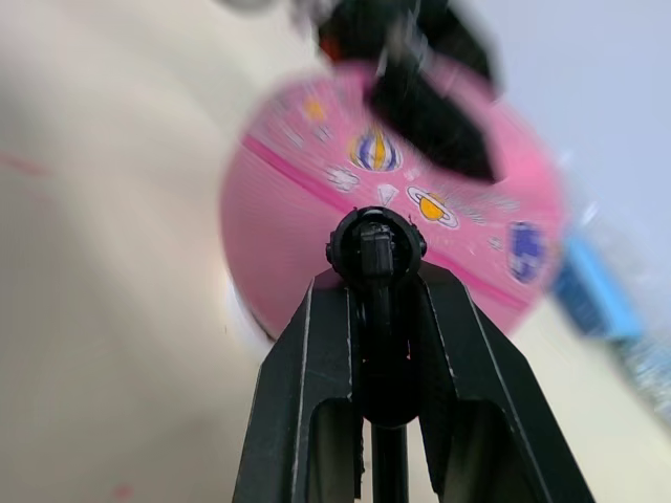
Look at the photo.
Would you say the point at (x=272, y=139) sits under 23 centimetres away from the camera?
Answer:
Yep.
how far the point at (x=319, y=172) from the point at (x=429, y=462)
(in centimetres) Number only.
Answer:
9.6
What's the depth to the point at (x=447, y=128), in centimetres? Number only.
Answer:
16.6
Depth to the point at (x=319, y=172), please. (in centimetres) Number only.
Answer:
13.9
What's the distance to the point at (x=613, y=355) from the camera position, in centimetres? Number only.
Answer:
50.9
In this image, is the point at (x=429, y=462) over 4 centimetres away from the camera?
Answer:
Yep.
